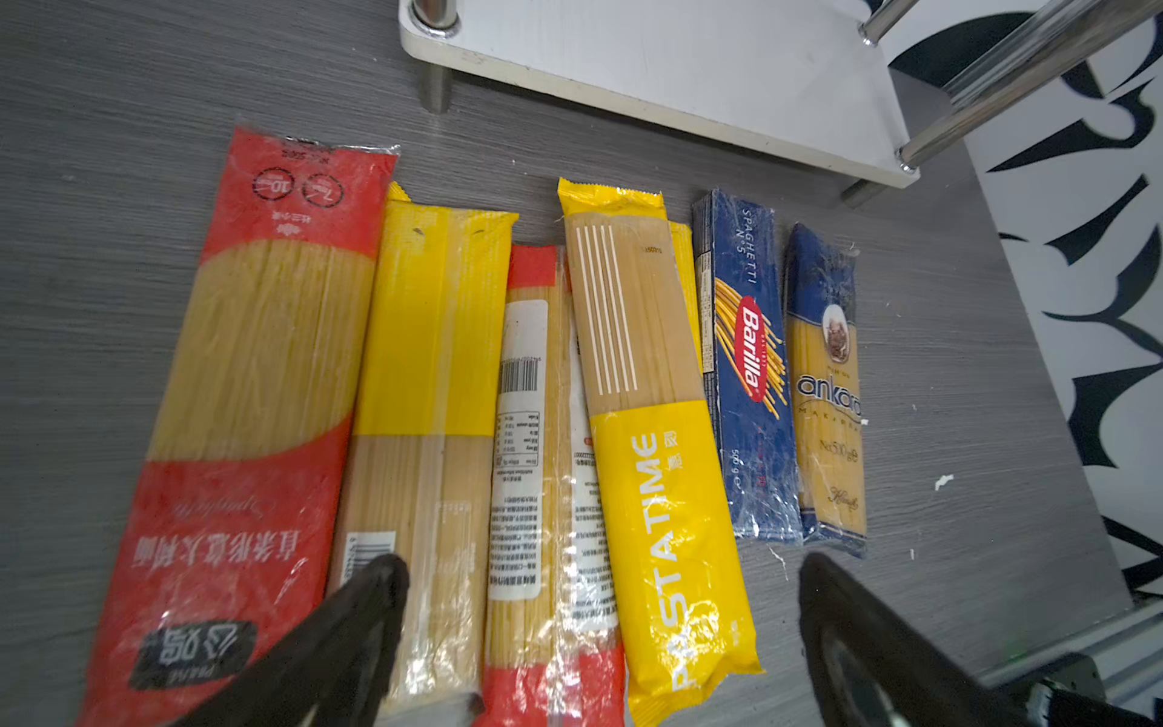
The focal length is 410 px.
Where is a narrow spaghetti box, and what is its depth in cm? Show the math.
Location: (736, 251)
Opposite edges: (734, 196), (759, 539)
Apparent size = sqrt((759 - 734)^2 + (539 - 196)^2) = 344 px
Physical size: about 26.3 cm
Depth = focal length * physical size / apparent size = 410 * 26.3 / 344 = 31.3 cm
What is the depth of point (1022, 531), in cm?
43.2
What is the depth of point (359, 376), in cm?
23.0
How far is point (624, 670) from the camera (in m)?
0.226
